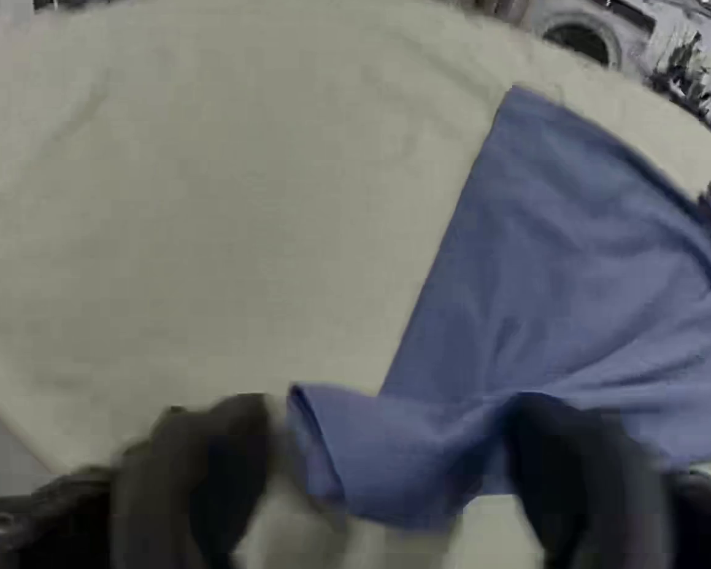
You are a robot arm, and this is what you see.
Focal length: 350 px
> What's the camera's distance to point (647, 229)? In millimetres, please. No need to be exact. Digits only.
227
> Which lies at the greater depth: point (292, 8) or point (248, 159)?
point (292, 8)
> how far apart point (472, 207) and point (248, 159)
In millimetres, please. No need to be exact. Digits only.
145
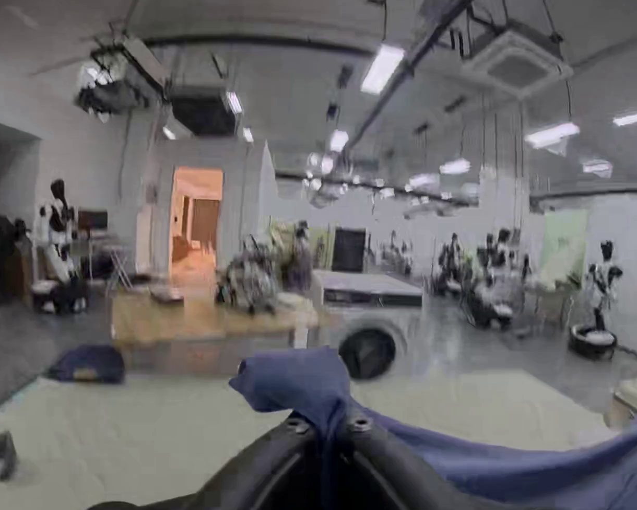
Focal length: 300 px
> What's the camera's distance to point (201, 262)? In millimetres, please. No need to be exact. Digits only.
6294
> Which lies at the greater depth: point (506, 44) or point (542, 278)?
point (542, 278)
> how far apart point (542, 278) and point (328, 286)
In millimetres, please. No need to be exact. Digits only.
4974
